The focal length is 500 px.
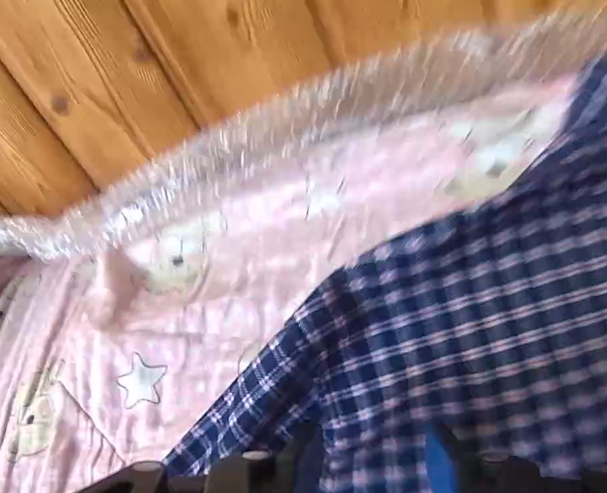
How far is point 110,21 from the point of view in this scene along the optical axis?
220mm

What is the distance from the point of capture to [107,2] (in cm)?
21.1

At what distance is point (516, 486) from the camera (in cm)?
7.6

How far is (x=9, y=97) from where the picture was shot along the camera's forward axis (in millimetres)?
252

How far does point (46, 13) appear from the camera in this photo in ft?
0.70

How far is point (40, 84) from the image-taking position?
246mm

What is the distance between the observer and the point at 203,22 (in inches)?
8.67

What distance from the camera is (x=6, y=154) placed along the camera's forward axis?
28.3 centimetres

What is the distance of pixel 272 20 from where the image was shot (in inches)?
8.60

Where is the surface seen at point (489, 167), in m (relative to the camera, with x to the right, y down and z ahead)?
(0.084, -0.038, 0.214)
